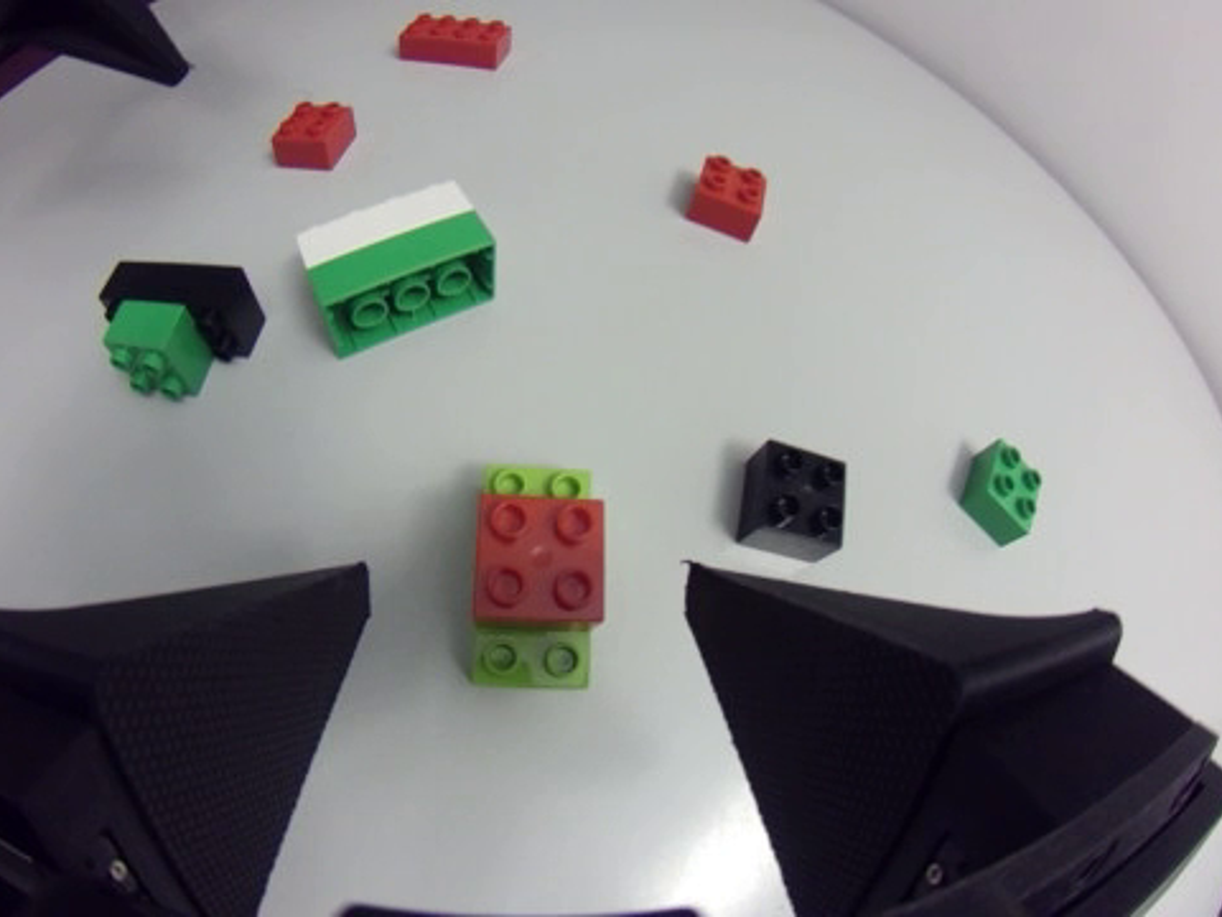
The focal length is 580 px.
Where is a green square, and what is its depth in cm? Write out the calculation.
Position in the image: (525, 658)
Edge pixels: (474, 655), (589, 655)
Span in the image = 589 - 474 = 115 px
True span ≈ 3.0 cm
Distance = focal length * true span / span in the image = 580 * 3.0 / 115 = 15.1 cm
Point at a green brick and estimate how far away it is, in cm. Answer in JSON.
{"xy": [159, 347], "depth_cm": 16.4}
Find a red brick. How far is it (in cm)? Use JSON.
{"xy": [729, 192], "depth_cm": 23.3}
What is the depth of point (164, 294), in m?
0.173
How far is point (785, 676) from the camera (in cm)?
7.6
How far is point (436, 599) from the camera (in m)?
0.168
